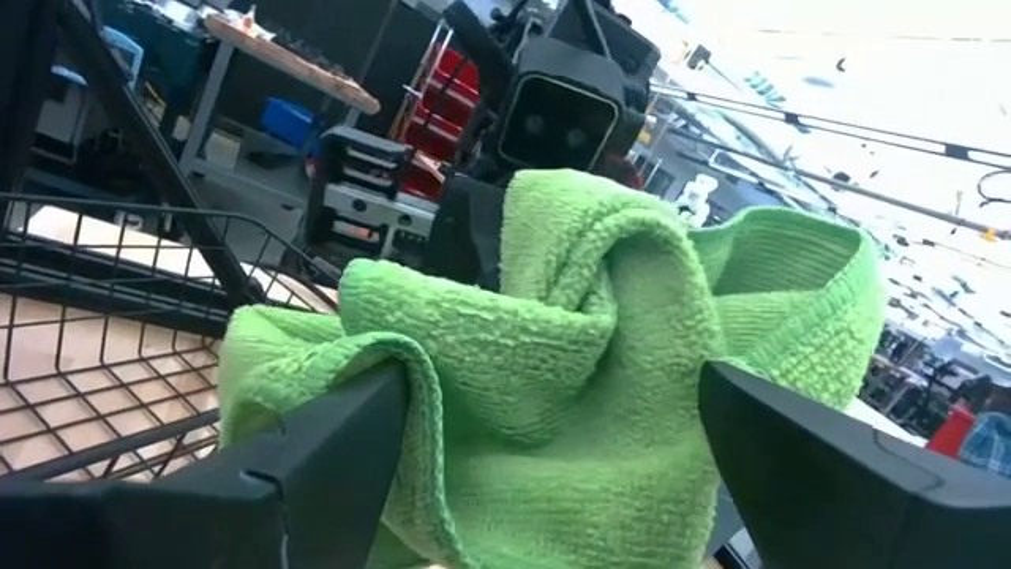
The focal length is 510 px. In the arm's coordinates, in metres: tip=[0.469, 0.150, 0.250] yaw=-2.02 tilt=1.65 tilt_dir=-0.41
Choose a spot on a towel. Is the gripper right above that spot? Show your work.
Towel: at (537, 331)
Spot straight below the gripper: (554, 382)
Gap right in the picture: about -0.008 m
Gap up in the picture: about -0.004 m
Picture right, in the arm's axes = (cos(yaw), sin(yaw)) = (cos(-2.02), sin(-2.02)) = (-0.434, -0.901)
Picture up, in the arm's axes = (-sin(yaw), cos(yaw)) = (0.901, -0.434)
Move = gap right * picture right + gap up * picture up = -0.008 * (-0.434, -0.901) + (-0.004) * (0.901, -0.434) = (0.000, 0.009) m
Goal = tip + move = (0.469, 0.150) + (0.000, 0.009) = (0.469, 0.159) m
Distance to move = sqrt(0.000^2 + 0.009^2) = 0.009 m
Lined up (within 0.02 m)? 0.009 < 0.02, so yes
